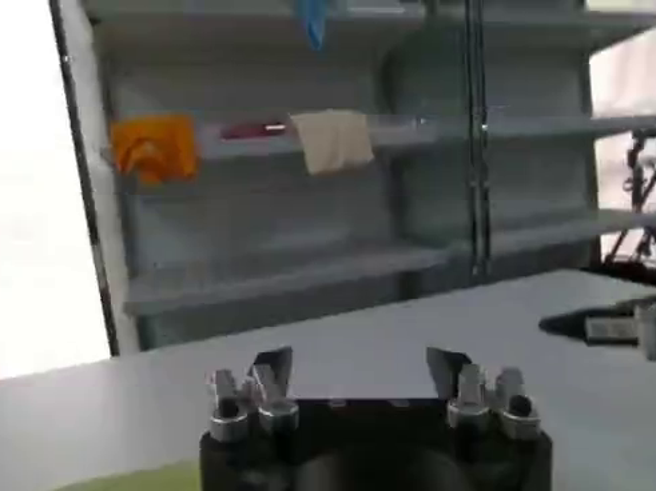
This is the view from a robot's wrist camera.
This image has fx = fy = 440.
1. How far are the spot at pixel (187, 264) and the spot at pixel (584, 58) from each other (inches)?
Around 70.7 in, point to point.
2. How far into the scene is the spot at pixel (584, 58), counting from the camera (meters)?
1.832 m from the camera.
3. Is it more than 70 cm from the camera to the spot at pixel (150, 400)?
nope
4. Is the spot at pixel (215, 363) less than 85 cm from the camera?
yep
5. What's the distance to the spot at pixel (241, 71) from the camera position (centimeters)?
It's about 144.8 cm away.
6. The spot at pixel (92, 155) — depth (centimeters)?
About 103.8 cm from the camera.
